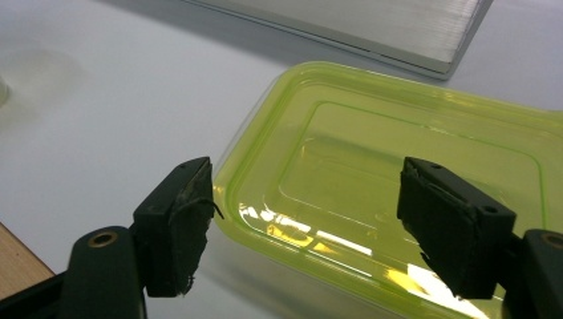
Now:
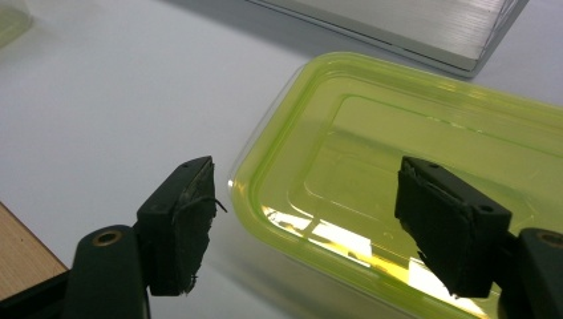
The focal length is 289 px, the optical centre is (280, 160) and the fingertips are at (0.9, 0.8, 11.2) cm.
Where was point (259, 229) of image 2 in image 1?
[239, 233]
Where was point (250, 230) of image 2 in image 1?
[229, 235]
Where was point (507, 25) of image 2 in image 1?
[474, 29]
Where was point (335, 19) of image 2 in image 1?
[314, 29]
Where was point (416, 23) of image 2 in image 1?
[391, 30]
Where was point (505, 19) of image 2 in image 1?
[473, 23]
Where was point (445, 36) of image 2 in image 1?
[419, 41]
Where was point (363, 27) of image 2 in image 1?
[341, 35]
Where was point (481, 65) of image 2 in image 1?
[454, 68]
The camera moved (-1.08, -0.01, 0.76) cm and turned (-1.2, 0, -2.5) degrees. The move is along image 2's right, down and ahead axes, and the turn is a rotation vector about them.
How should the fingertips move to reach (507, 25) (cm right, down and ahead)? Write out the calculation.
In image 1: (474, 29)
Lens distortion: small
With the camera's turn undone = (474, 29) rotated by (1.2, 0, 2.5) degrees = (482, 30)
Parallax in x = 482 - 507 = -25 px
Pixels from centre = 482 - 280 = 202 px
Depth = (focal length * move right - pixels from centre * move ahead) / parallax = (289 * (-1.08) - 202 * 0.76) / (-25) = (-312.12 - 153.52) / (-25) = -465.64 / (-25) = 18.6 cm
Right of the camera: about 14.8 cm
Down from the camera: about -8.7 cm
Offset = (right, down, depth) - fingertips = (14.8, -8.7, 18.6) - (0.9, 0.8, 11.2) = (13.9, -9.5, 7.4) cm
Between the fingers? no
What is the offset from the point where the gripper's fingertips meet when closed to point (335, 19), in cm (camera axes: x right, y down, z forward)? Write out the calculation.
In image 1: (314, 29)
Lens distortion: small
With the camera's turn undone = (314, 29) rotated by (1.2, 0, 2.5) degrees = (320, 23)
Parallax in x = 320 - 335 = -15 px
Pixels from centre = 320 - 280 = 40 px
Depth = (focal length * move right - pixels from centre * move ahead) / parallax = (289 * (-1.08) - 40 * 0.76) / (-15) = (-312.12 - 30.4) / (-15) = -342.52 / (-15) = 22.8 cm
Right of the camera = (x - centre x) * depth / focal length = (335 - 280) * 22.8 / 289 = 4.3 cm
Down from the camera = (y - centre y) * depth / focal length = (19 - 160) * 22.8 / 289 = -11.1 cm
Offset = (right, down, depth) - fingertips = (4.3, -11.1, 22.8) - (0.9, 0.8, 11.2) = (3.4, -11.9, 11.6) cm
Between the fingers? no
